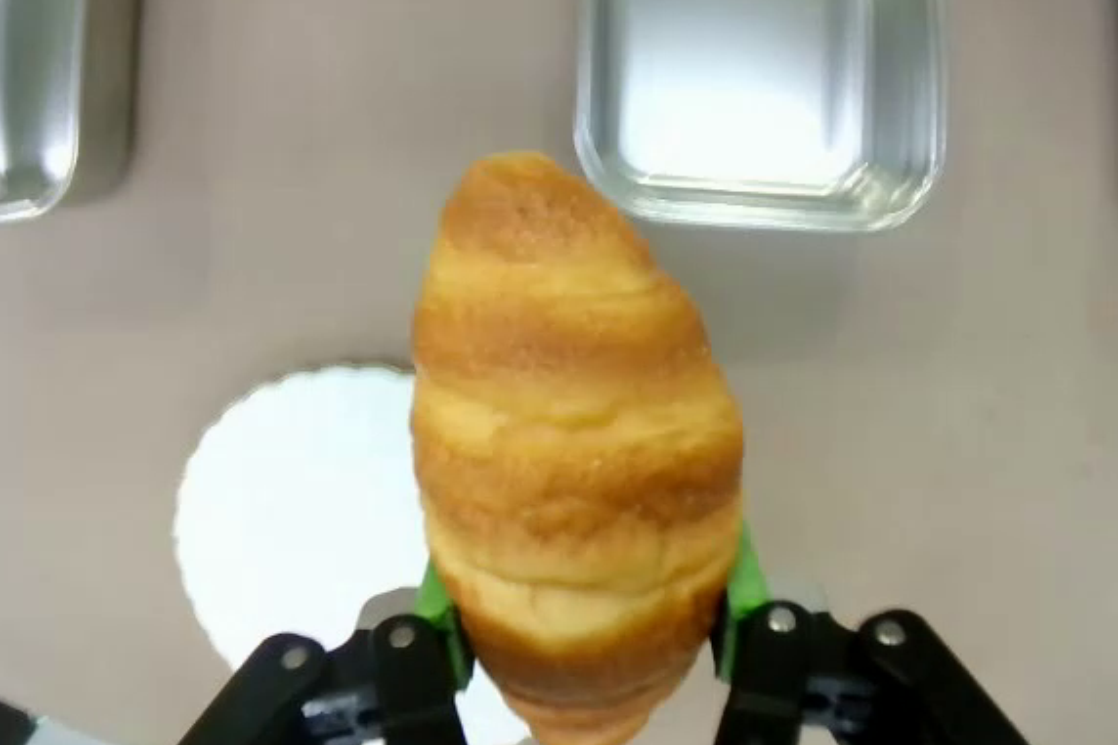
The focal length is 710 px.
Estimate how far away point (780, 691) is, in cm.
8.7
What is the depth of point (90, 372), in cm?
31.6
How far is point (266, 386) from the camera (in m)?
0.306
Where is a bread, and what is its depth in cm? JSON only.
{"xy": [577, 431], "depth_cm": 9.9}
